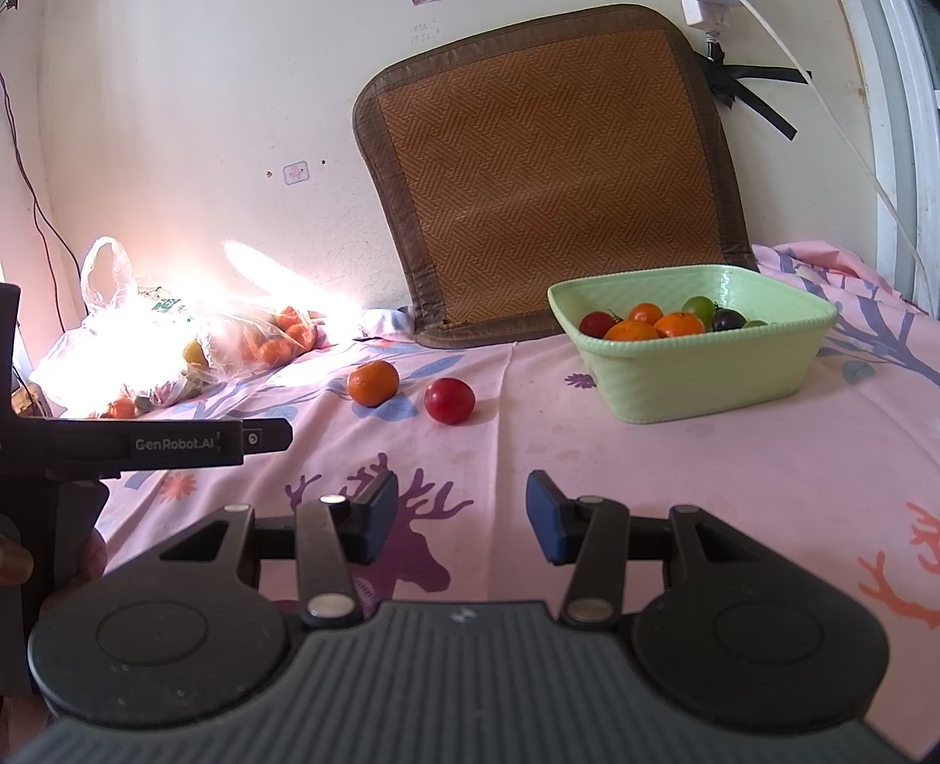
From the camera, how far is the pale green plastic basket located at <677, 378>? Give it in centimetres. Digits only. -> 20.0
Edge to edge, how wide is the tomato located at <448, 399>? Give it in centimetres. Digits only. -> 3.1
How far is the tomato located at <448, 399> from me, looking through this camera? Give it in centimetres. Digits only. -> 26.1
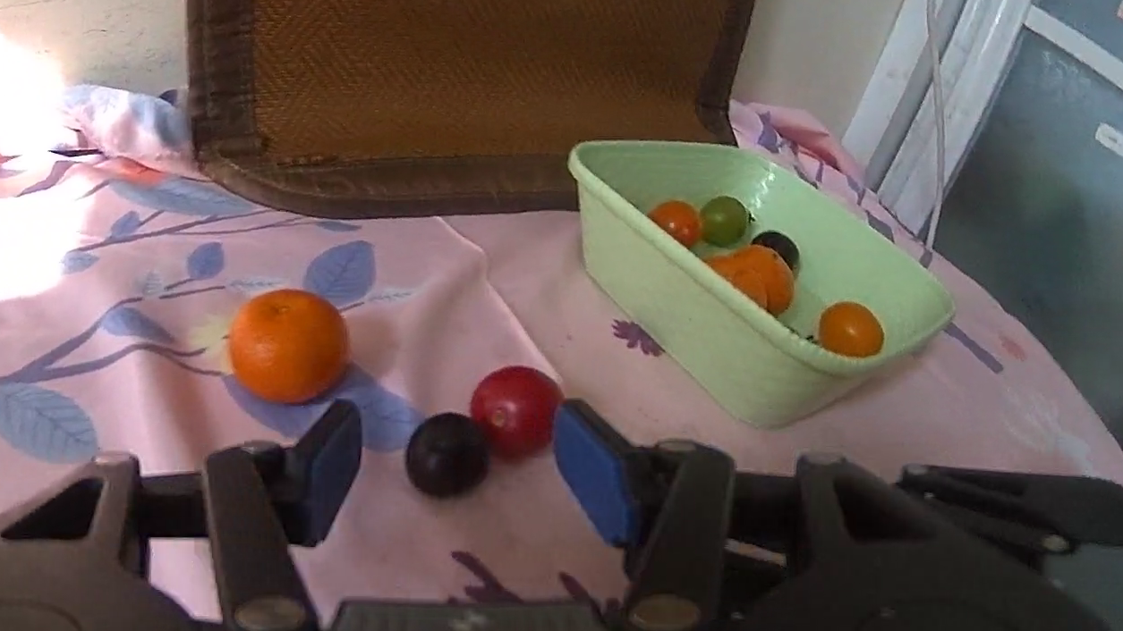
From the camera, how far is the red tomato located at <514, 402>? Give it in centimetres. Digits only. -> 19.8
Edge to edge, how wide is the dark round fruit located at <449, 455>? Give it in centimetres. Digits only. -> 2.4
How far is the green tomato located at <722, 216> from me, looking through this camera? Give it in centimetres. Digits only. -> 35.6
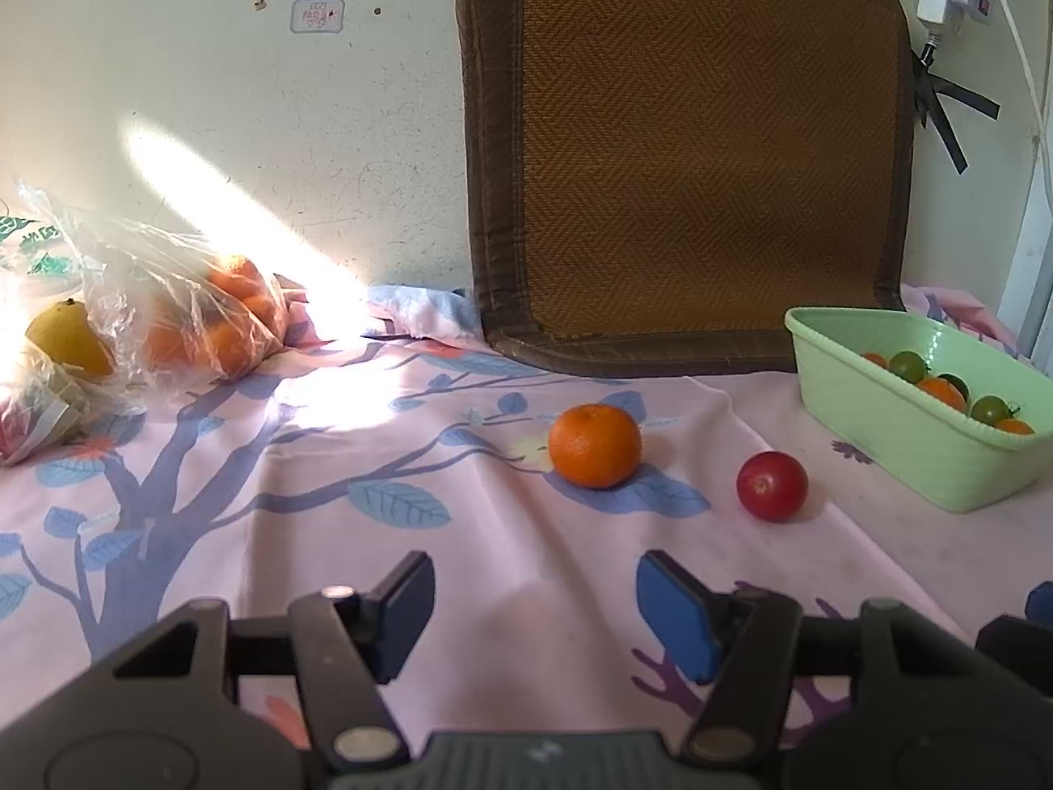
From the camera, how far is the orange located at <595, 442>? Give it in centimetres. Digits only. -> 23.5
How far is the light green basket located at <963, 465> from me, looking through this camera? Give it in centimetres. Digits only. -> 22.8
